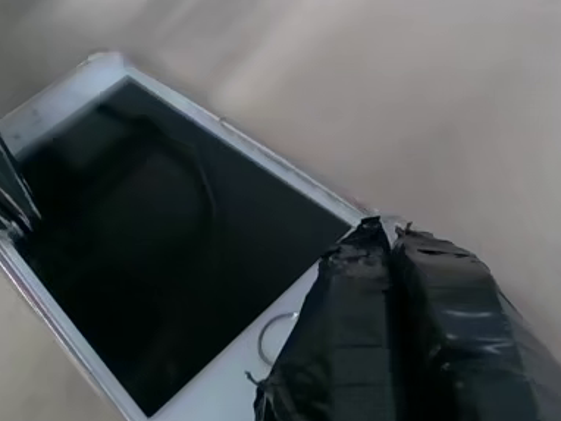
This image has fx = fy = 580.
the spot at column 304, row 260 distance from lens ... 4 inches
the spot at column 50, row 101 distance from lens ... 6 inches
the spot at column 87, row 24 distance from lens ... 7 inches
